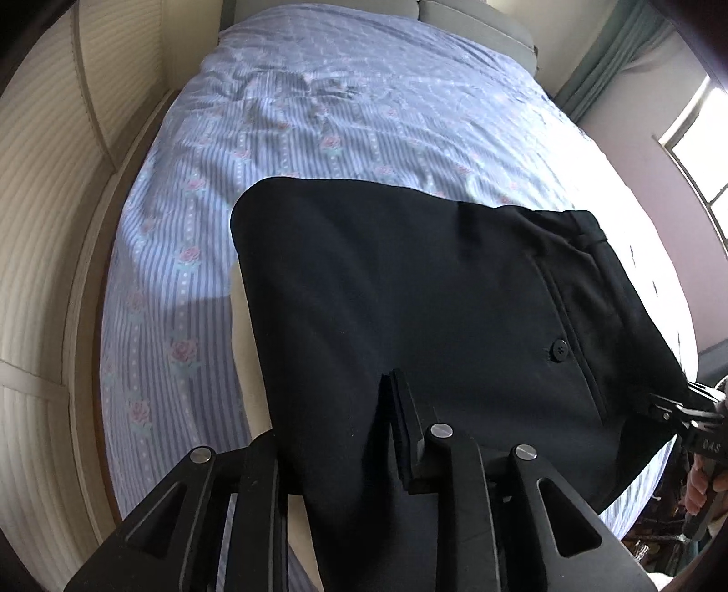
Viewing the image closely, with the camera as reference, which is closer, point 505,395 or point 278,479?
point 278,479

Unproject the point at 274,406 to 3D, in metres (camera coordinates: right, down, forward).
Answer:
(-0.030, 0.034, 0.089)

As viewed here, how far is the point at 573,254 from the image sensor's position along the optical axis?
0.178m

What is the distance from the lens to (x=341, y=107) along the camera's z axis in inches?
12.82

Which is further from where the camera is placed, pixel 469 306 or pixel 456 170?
pixel 456 170

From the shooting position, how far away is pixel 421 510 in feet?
0.294

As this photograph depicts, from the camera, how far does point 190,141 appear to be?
0.848 ft

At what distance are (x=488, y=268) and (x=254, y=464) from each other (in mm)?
166

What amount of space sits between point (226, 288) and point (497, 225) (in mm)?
206

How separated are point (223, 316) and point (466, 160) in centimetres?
34.9

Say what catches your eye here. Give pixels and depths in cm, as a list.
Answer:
- button (558, 349): 15.4 cm
- bed (191, 255): 20.2 cm

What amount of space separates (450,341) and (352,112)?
1.139ft

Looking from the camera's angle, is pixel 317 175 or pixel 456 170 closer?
pixel 317 175

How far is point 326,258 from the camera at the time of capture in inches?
4.72

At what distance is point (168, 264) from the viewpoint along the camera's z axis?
19.3cm

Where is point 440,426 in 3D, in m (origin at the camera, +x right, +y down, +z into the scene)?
(0.024, 0.036, 0.078)

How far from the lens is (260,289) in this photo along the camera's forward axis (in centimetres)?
10.8

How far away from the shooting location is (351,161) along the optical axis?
27.5cm
